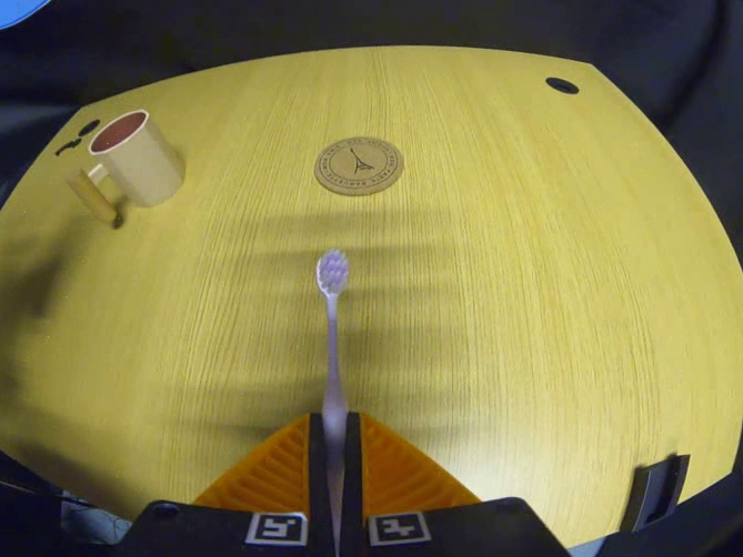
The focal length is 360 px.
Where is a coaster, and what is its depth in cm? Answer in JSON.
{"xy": [360, 163], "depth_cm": 34.1}
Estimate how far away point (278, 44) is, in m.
0.499
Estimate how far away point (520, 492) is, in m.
0.165
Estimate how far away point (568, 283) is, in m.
0.239
